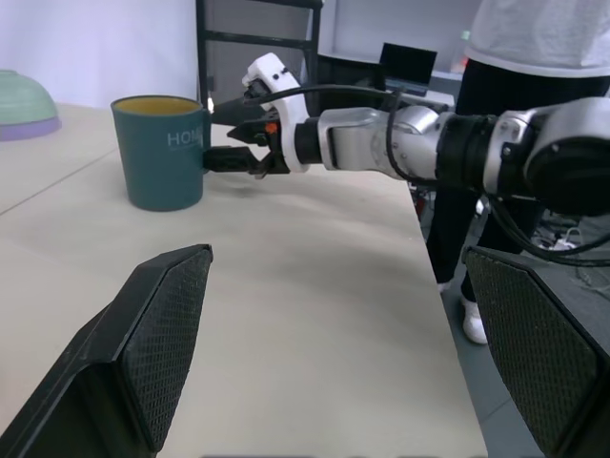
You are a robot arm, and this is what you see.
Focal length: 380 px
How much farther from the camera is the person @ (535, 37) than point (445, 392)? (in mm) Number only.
617

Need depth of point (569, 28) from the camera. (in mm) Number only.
812

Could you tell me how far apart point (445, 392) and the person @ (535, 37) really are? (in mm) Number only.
927

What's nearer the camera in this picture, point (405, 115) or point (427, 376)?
point (427, 376)

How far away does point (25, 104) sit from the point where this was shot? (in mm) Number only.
509

